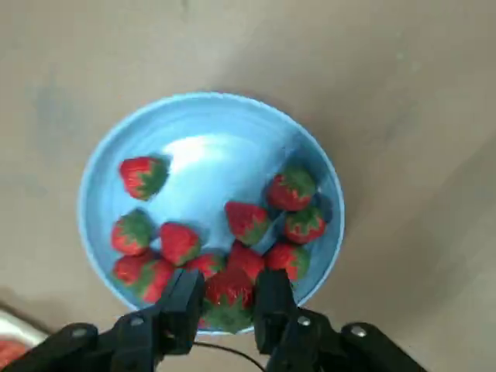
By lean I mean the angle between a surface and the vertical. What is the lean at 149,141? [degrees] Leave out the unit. 70
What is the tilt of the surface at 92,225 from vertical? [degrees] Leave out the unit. 26
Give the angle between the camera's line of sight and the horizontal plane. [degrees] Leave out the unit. 73
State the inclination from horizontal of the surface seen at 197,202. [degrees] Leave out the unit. 1
